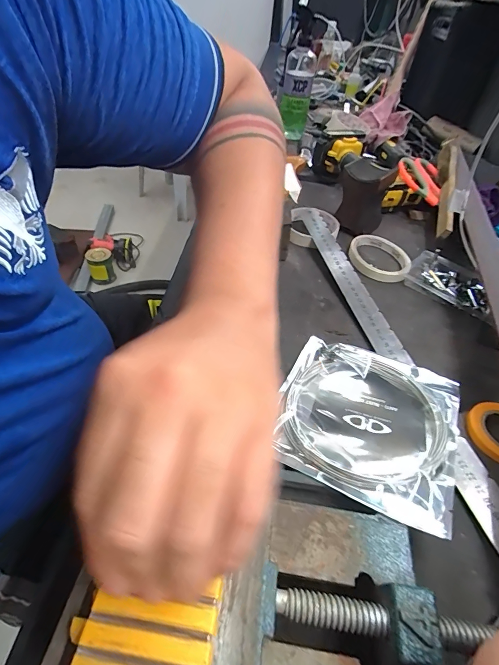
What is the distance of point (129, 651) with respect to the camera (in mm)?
143

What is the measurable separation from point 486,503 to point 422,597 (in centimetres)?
12.5

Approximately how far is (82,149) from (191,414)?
23.3 centimetres

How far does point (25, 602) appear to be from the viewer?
1.144 ft

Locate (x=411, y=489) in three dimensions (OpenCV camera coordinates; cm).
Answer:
(11.6, 11.2, 24.6)

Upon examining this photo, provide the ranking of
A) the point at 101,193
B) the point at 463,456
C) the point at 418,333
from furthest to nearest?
the point at 101,193
the point at 418,333
the point at 463,456

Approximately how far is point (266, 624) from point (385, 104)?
3.304 ft

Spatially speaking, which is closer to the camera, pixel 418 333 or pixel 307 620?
pixel 307 620

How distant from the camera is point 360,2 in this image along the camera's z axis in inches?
50.52

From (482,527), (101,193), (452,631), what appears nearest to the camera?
(452,631)

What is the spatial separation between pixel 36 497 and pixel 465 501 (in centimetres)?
37.9

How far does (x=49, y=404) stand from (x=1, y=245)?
168mm

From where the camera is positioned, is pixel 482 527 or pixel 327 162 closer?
pixel 482 527

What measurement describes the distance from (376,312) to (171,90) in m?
0.290

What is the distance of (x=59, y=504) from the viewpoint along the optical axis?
0.347 metres

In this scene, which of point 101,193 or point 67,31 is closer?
point 67,31

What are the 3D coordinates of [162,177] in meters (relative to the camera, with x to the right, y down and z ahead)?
(-0.541, -0.967, 2.155)

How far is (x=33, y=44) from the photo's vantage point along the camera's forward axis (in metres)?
0.184

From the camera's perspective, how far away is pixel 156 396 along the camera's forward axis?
13.3 cm

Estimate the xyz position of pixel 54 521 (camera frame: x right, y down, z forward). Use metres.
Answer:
(-0.193, 0.188, 0.342)

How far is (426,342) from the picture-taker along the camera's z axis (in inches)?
15.13

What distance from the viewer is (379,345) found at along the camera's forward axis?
14.45 inches

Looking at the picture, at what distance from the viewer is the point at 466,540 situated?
24.6cm
